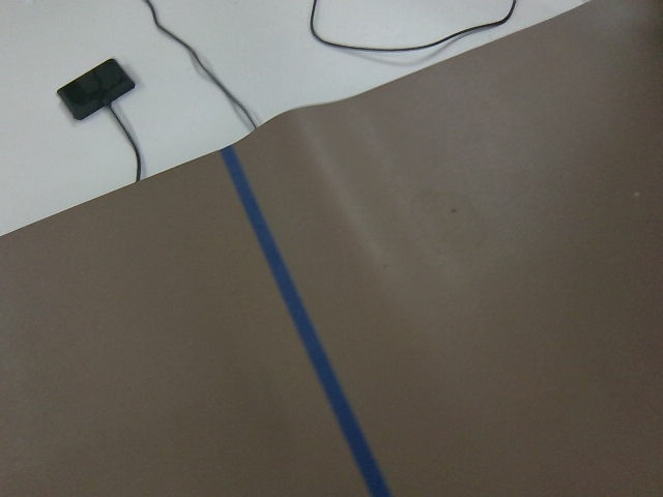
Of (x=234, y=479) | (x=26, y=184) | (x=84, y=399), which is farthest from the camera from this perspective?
(x=26, y=184)

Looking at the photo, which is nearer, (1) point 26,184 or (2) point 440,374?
(2) point 440,374

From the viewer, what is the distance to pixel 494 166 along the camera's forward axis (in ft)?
1.063

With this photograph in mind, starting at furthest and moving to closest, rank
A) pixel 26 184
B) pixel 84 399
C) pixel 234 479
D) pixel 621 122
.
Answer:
pixel 26 184 > pixel 621 122 > pixel 84 399 > pixel 234 479

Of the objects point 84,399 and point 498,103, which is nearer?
point 84,399

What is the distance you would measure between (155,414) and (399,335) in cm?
15.1

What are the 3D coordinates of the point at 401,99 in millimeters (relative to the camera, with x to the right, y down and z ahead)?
(51, -110, 352)

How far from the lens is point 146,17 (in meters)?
0.557

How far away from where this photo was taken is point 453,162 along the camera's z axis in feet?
1.077

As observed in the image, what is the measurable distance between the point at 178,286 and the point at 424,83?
0.227 m

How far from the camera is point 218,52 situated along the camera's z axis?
0.525 meters

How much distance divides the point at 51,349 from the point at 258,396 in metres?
0.139

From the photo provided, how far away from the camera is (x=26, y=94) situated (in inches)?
20.72

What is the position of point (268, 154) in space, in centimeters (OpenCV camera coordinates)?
(-4.5, -6.9, 34.4)

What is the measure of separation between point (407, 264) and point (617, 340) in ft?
0.415

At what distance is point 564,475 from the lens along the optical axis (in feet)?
0.823

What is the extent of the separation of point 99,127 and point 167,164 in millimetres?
94

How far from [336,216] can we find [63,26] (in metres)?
0.467

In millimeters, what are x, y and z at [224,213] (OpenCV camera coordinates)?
(-74, -25, 330)

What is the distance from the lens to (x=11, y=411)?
292 mm

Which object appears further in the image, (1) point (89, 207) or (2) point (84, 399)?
(1) point (89, 207)

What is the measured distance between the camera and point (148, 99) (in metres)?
0.508

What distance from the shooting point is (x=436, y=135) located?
0.338 m
